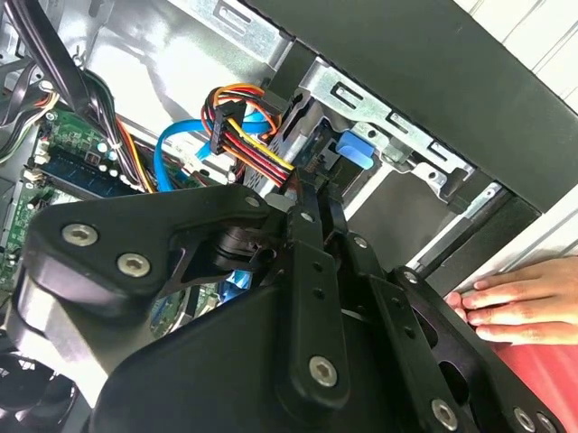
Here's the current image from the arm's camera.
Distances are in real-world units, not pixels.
The point at (372, 100) lies at a distance from the point at (423, 178) of about 50mm.
The point at (516, 171) lies at a distance from the point at (471, 409) of about 99mm.
The point at (419, 280) lies at a distance from the point at (419, 193) of about 105mm.
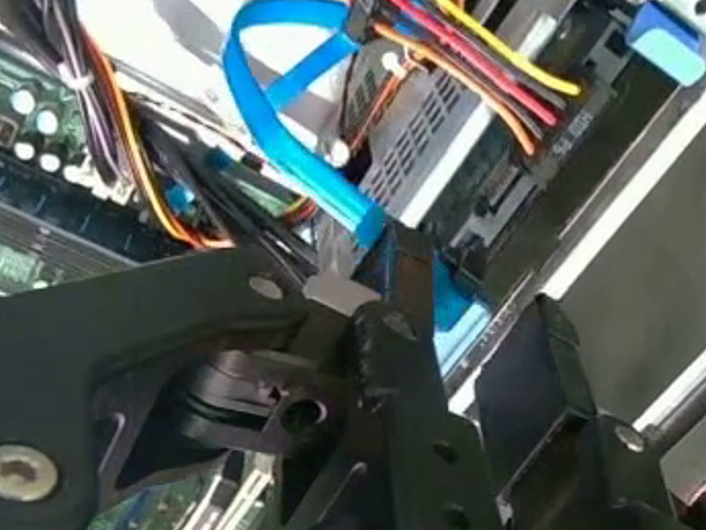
The point at (625, 13) lies at a distance from the point at (598, 183) of about 37mm.
The point at (336, 72) lies at a distance from the point at (242, 183) of about 60mm.
The point at (166, 252) lies at a distance from the point at (590, 481) of about 245mm.
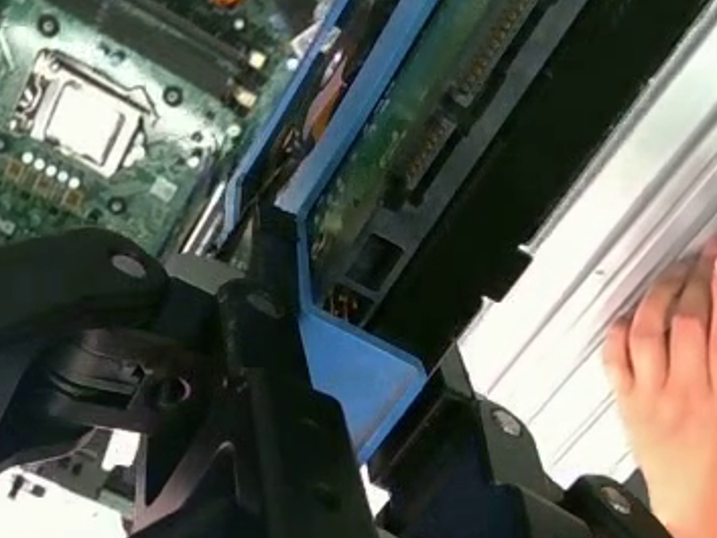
The point at (319, 210) lies at a distance from the point at (667, 368) of about 429mm.
The point at (399, 102) lies at a distance from the point at (191, 128) of about 344mm.
The point at (232, 342) lies at a distance from the point at (198, 155) of about 375mm.
